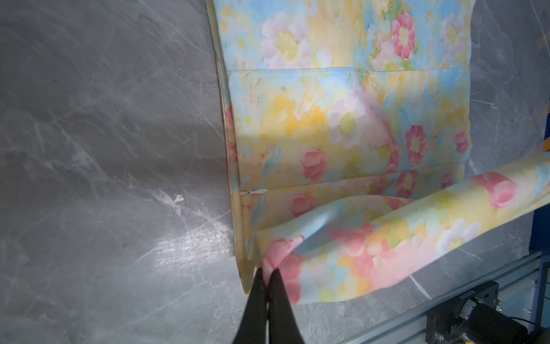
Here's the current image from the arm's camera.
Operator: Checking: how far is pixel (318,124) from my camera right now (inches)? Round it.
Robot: 7 inches
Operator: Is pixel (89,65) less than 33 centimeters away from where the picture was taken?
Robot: yes
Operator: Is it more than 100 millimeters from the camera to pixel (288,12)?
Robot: yes
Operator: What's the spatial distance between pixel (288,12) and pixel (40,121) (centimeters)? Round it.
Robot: 20 centimeters
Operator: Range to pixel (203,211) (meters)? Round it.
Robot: 0.17 meters
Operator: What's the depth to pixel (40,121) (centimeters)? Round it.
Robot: 13 centimeters
